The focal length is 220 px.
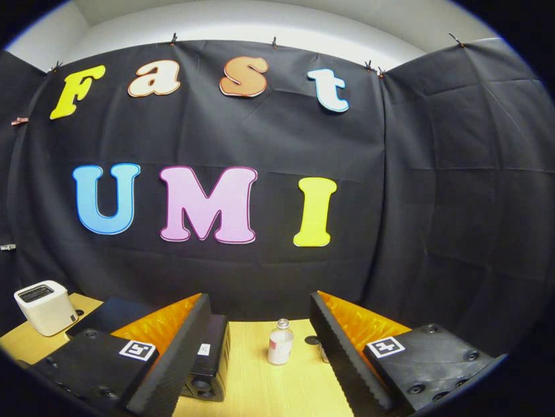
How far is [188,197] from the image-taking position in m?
0.75

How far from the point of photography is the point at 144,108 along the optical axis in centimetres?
66.8

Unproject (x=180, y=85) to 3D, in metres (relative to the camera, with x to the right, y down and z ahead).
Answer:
(-0.376, -0.571, 0.690)

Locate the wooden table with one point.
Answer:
[252, 393]

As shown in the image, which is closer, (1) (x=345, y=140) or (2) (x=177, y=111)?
(2) (x=177, y=111)

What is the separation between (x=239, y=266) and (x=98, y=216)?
622mm

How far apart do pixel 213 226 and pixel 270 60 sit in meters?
0.88

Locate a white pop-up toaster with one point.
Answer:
(45,306)

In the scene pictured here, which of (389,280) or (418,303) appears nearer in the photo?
(418,303)

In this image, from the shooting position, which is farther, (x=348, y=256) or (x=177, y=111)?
(x=348, y=256)

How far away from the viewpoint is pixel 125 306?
0.39m

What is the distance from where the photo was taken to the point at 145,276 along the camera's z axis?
0.72 m

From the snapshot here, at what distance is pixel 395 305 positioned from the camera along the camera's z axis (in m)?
0.83

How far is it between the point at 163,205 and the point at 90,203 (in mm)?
333

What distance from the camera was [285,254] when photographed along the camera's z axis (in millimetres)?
862

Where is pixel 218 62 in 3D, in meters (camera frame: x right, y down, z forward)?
(-0.233, -0.719, 0.720)

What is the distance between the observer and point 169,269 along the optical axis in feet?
2.46

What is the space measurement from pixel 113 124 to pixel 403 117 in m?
1.30

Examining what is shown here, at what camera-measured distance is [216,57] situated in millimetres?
710

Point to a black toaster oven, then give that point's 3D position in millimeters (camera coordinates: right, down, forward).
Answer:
[208, 363], at (-110, 310, 275)
